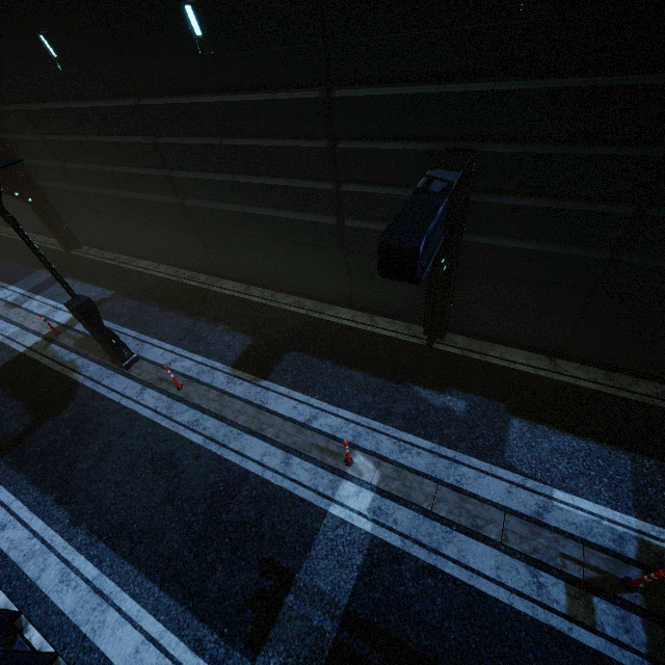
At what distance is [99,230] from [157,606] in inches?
611

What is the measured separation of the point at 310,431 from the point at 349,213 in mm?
5513

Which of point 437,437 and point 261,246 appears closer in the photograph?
point 437,437

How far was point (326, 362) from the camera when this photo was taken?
9461mm

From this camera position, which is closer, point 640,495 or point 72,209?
point 640,495

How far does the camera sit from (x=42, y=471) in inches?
317

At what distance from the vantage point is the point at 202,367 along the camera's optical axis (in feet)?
32.4

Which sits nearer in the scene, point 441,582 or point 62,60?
point 441,582

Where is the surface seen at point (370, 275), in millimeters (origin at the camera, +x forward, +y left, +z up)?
(9820, -1120, 1673)

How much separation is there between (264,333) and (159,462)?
4556 mm

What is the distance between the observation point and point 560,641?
16.4 feet

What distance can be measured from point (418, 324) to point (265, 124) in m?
6.68

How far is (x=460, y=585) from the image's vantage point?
5605 millimetres

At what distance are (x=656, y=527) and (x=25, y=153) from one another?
2239 centimetres

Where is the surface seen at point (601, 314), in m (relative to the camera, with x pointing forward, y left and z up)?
(7.50, -6.06, 0.41)

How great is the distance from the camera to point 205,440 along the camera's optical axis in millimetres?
8141

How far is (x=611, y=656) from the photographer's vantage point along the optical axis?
484 cm

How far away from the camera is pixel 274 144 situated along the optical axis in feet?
26.7

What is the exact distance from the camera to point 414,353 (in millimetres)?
9305

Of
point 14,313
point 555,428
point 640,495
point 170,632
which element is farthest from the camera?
point 14,313

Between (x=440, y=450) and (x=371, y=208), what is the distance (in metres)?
5.84

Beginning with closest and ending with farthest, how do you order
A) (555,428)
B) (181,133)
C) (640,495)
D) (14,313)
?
(640,495)
(555,428)
(181,133)
(14,313)

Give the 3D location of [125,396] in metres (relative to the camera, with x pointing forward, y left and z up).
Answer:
(9.44, 5.88, -1.81)
